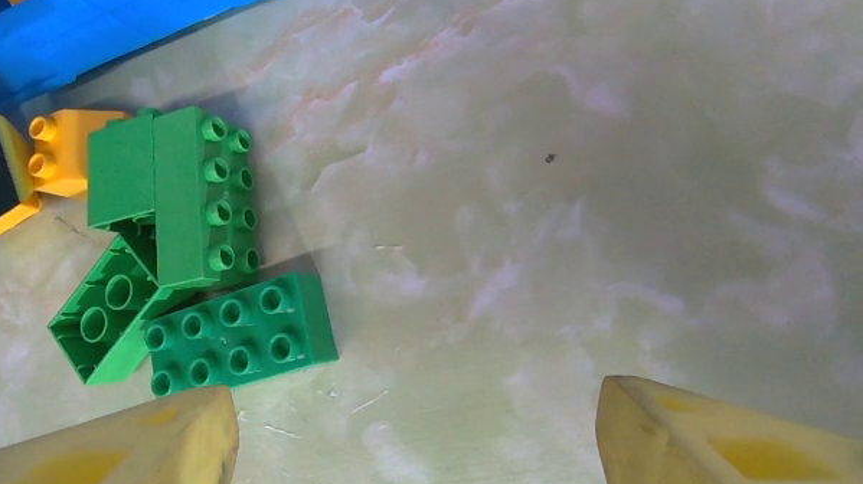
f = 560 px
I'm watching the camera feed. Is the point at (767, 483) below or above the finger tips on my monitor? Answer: Below.
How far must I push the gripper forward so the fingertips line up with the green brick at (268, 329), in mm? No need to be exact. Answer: 83
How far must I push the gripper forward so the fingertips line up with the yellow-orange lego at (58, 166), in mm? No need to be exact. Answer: 138
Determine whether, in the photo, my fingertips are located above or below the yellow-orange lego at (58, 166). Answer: Below.
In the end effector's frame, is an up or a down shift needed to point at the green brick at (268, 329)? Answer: down
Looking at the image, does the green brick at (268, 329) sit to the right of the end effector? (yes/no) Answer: No.
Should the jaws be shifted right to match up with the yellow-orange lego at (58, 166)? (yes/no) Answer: No.
